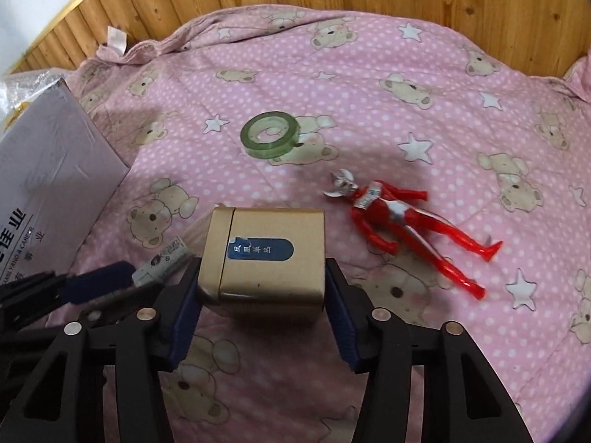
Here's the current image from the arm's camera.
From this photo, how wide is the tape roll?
4.7 centimetres.
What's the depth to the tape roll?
21.2 centimetres.
